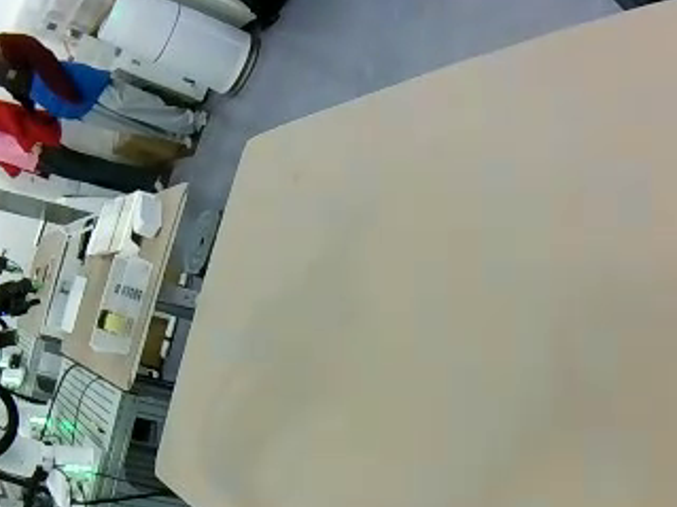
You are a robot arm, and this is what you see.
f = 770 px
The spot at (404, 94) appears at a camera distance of 0.910 metres.
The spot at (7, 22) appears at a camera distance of 4.370 metres.
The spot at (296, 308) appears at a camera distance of 0.969 metres.
